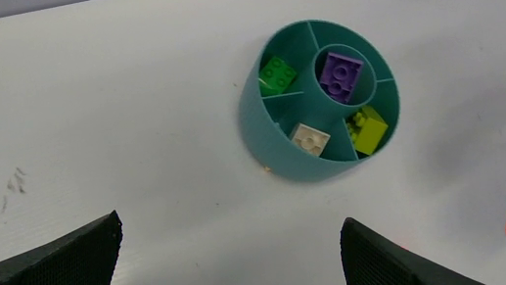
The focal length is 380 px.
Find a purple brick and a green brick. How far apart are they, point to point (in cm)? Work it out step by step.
Purple brick: pixel (341, 70), depth: about 34.8 cm
Green brick: pixel (278, 74), depth: about 39.9 cm
Difference across the image: about 5.3 cm
Depth difference = 39.9 - 34.8 = 5.1 cm
Total distance = sqrt(difference across the image^2 + depth difference^2) = sqrt(5.3^2 + 5.1^2) = 7.4 cm
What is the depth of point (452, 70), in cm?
53.7
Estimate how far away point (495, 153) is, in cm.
51.6
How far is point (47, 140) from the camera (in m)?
0.365
